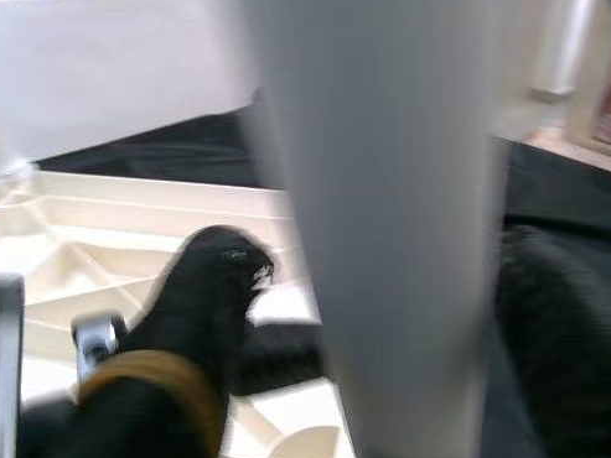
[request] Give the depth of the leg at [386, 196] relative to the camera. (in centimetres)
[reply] 6.6 centimetres.
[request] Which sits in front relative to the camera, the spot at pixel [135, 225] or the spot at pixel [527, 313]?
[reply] The spot at pixel [527, 313].
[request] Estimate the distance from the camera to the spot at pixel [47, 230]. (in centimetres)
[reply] 48.2 centimetres.
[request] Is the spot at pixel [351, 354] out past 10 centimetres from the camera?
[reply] No.
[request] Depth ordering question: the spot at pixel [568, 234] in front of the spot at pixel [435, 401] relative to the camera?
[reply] No.
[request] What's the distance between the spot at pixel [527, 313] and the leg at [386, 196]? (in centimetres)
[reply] 3.3 centimetres.
